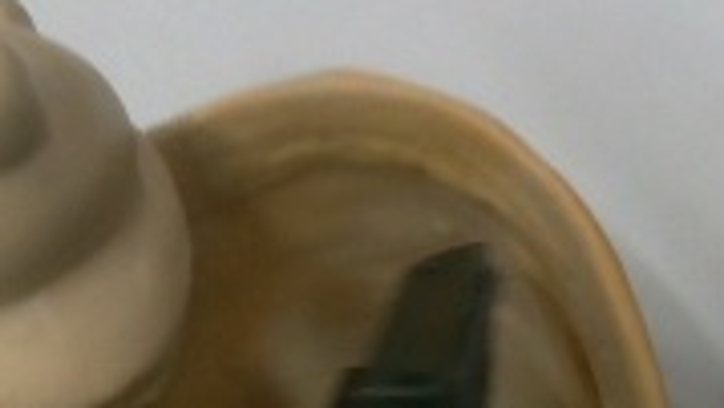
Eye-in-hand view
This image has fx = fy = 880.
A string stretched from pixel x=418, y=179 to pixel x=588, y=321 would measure 31 millimetres.
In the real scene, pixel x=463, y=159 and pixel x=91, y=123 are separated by 39 millimetres, point to point.
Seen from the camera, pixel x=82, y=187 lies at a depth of 82 millimetres.
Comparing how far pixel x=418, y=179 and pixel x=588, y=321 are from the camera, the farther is pixel x=418, y=179.
